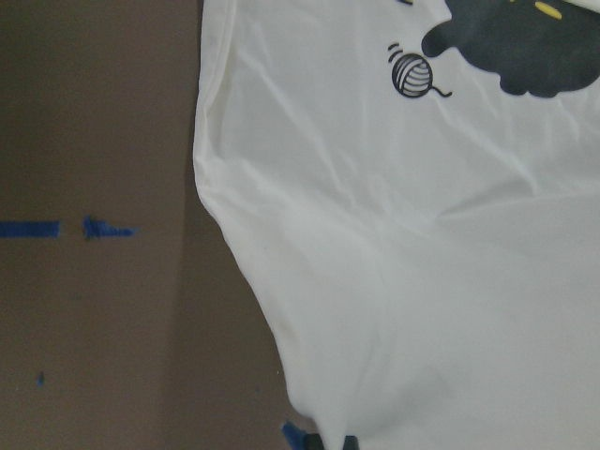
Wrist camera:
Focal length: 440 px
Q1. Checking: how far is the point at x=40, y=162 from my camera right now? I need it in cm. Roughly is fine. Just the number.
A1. 28

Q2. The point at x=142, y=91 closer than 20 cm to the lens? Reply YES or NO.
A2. NO

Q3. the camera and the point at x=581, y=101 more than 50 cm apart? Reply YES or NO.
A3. NO

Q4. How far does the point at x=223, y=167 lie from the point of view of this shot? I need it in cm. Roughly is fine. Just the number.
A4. 29

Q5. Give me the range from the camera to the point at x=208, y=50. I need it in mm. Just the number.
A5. 289

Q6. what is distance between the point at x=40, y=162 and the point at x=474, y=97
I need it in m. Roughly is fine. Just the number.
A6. 0.30

